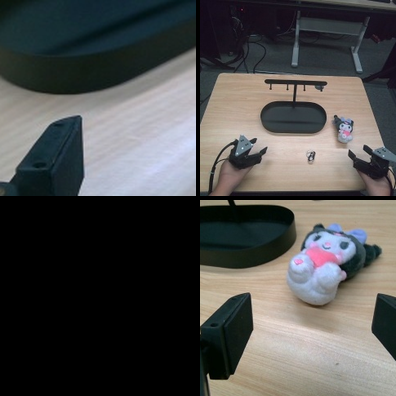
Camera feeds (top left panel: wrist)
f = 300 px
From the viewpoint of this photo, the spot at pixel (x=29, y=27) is 25.8 cm away.
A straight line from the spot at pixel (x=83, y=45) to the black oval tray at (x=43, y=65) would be 6.0 cm long.
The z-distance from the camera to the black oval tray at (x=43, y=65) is 18.7 cm.
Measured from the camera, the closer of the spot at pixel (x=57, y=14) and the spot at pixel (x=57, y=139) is the spot at pixel (x=57, y=139).
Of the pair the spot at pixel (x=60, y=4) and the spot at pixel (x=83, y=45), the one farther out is the spot at pixel (x=60, y=4).
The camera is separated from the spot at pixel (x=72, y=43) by 24.0 cm.
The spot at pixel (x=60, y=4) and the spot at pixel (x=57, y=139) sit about 22.0 cm from each other.
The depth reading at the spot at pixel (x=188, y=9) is 27.4 cm.
